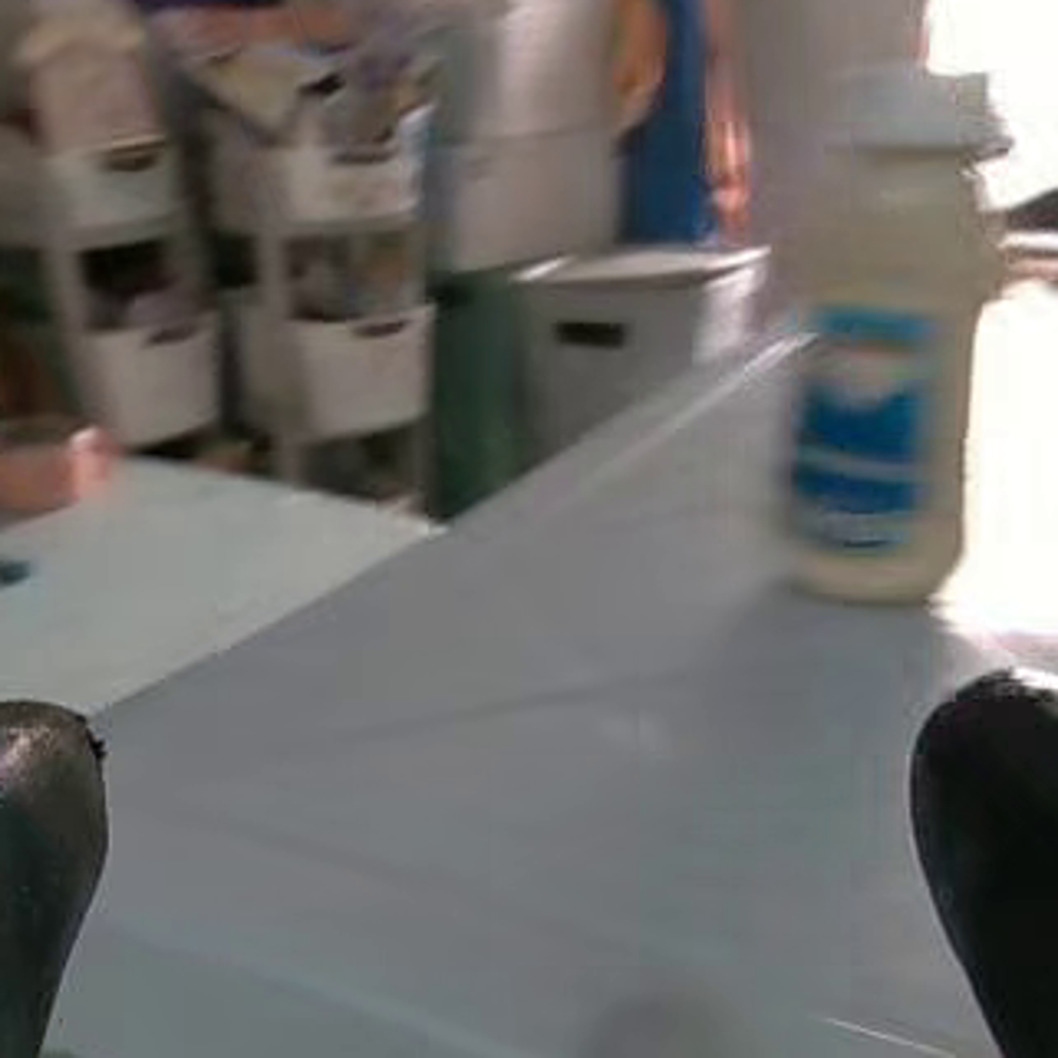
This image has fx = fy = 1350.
**Question:** Taking the camera as the origin, where is the white bottle? Express it as x, y, z in centimetres along x right, y down, z forward.
**Answer:** [12.4, -11.7, 35.6]

